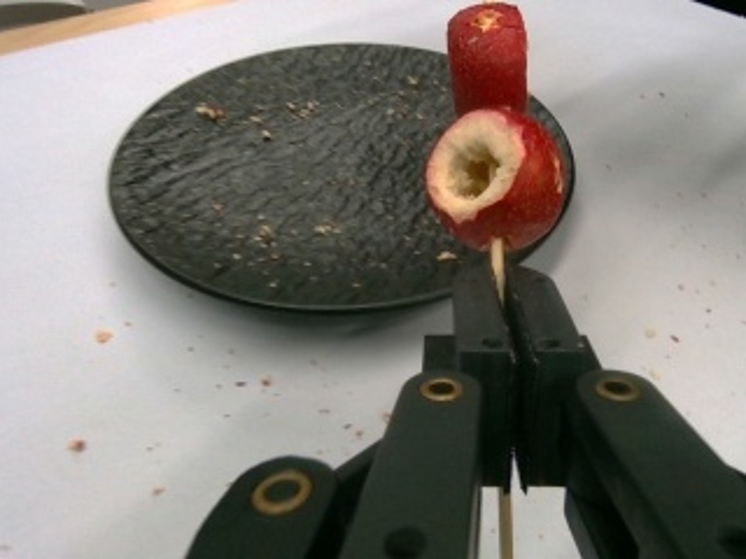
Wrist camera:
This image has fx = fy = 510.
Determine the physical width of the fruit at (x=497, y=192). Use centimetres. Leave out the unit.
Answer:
2.7
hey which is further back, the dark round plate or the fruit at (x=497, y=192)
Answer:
dark round plate
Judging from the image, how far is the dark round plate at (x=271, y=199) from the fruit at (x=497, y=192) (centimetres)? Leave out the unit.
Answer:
15.9
